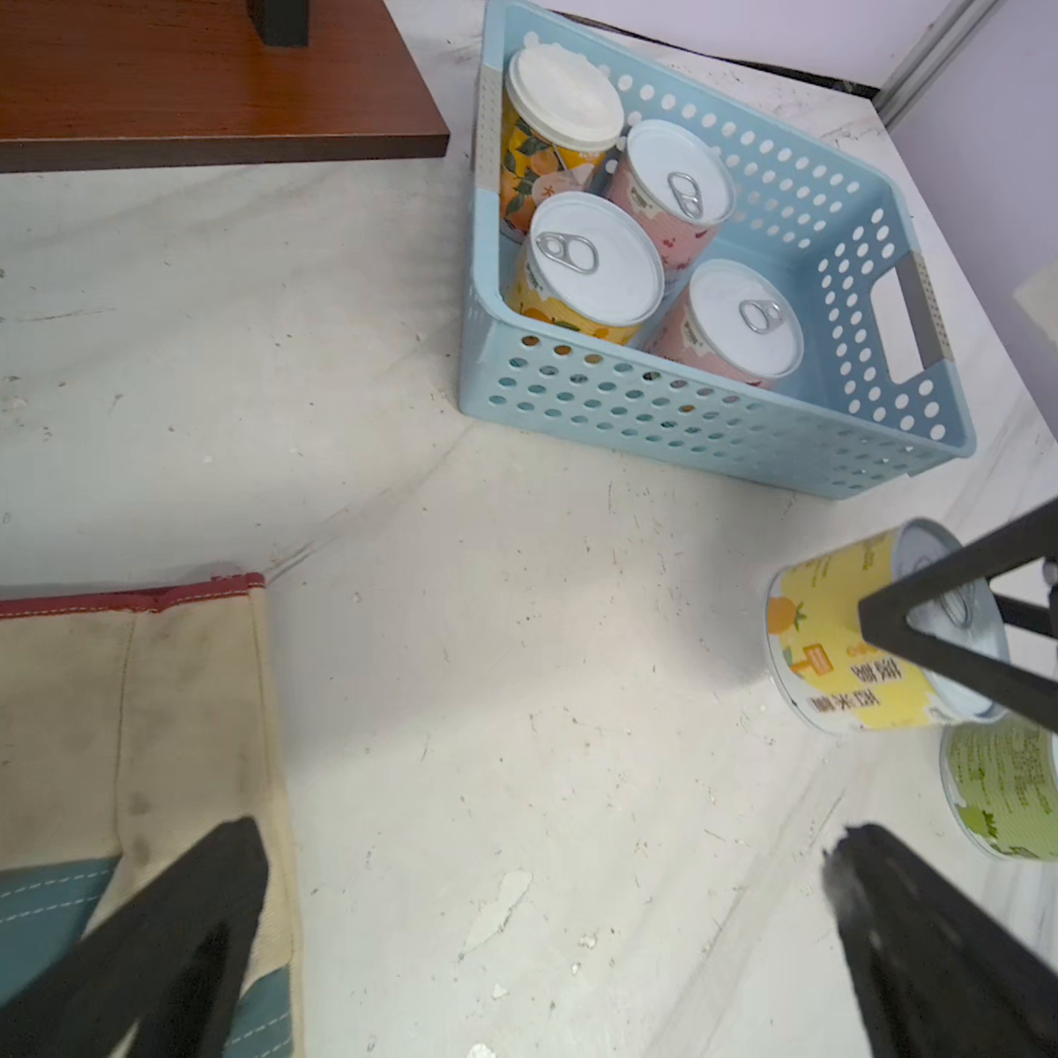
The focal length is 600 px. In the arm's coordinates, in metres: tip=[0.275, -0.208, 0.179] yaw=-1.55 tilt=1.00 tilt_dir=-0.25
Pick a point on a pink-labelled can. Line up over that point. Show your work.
Pink-labelled can: pixel (732, 332)
Spot straight below the gripper: (398, 854)
Offset right in the image ~ 0.139 m
Offset up in the image ~ 0.232 m
Image right, in the arm's axes = (cos(yaw), sin(yaw)) = (cos(-1.55), sin(-1.55)) = (0.021, -1.000)
Image up, in the arm's axes = (-sin(yaw), cos(yaw)) = (1.000, 0.021)
Move = offset right * image right + offset up * image up = 0.139 * (0.021, -1.000) + 0.232 * (1.000, 0.021) = (0.235, -0.134) m
Target = tip + move = (0.275, -0.208) + (0.235, -0.134) = (0.510, -0.342) m
Distance to move = sqrt(0.235**2 + (-0.134)**2) = 0.271 m
Lined up already (within 0.02 m)? 0.271 >= 0.02, so no
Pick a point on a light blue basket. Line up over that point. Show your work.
Light blue basket: pixel (844, 428)
Spot straight below the gripper: (398, 854)
Offset right in the image ~ 0.195 m
Offset up in the image ~ 0.183 m
Image right, in the arm's axes = (cos(yaw), sin(yaw)) = (cos(-1.55), sin(-1.55)) = (0.021, -1.000)
Image up, in the arm's axes = (-sin(yaw), cos(yaw)) = (1.000, 0.021)
Move = offset right * image right + offset up * image up = 0.195 * (0.021, -1.000) + 0.183 * (1.000, 0.021) = (0.187, -0.191) m
Target = tip + move = (0.275, -0.208) + (0.187, -0.191) = (0.462, -0.399) m
Distance to move = sqrt(0.187**2 + (-0.191)**2) = 0.267 m
Lined up already (within 0.02 m)? 0.267 >= 0.02, so no
